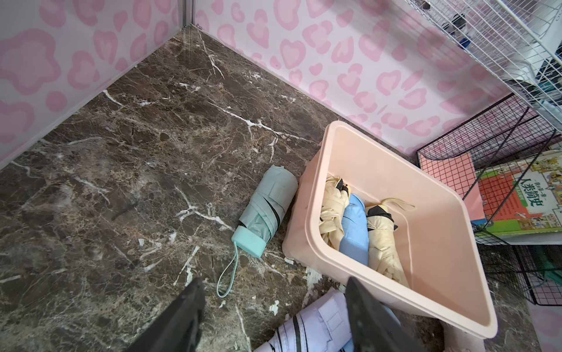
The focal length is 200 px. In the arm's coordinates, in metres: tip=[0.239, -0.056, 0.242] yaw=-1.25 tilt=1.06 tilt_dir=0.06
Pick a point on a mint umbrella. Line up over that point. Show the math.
Mint umbrella: at (264, 210)
Going straight down, the gripper lands at: (207, 295)
Gap right in the picture ≈ 0.068 m
Gap up in the picture ≈ 0.116 m
Picture right, in the arm's axes = (cos(yaw), sin(yaw)) = (cos(-1.25), sin(-1.25)) = (0.315, -0.949)
Picture up, in the arm's axes = (-sin(yaw), cos(yaw)) = (0.949, 0.315)
Move = gap right × picture right + gap up × picture up = 0.068 × (0.315, -0.949) + 0.116 × (0.949, 0.315) = (0.132, -0.028) m
Target = tip + move = (0.239, -0.056) + (0.132, -0.028) = (0.371, -0.084) m
Distance to move = √(0.132² + (-0.028)²) = 0.135 m
Lined up already (within 0.02 m)? 0.135 ≥ 0.02, so no
